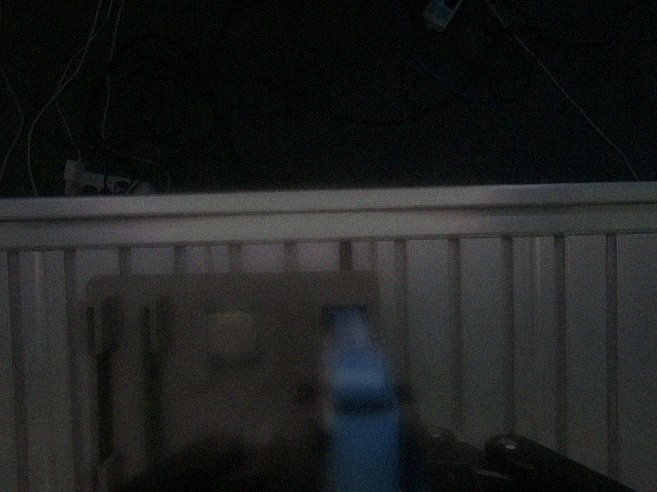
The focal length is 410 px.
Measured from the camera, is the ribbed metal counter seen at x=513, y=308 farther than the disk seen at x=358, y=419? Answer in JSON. {"answer": true}
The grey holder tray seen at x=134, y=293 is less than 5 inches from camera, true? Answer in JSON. {"answer": false}
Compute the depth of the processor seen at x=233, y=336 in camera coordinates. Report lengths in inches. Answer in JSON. {"answer_in": 10.8}
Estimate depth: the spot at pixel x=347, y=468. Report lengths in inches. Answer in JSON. {"answer_in": 4.9}
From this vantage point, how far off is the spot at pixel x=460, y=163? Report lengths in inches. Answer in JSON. {"answer_in": 44.3}
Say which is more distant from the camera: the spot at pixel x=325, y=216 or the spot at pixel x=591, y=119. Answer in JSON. {"answer": "spot at pixel x=591, y=119"}
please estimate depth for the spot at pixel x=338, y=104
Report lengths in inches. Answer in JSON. {"answer_in": 43.5}
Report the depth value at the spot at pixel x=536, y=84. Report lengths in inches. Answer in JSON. {"answer_in": 44.4}
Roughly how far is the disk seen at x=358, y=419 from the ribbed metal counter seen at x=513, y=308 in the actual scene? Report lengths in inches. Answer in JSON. {"answer_in": 8.5}
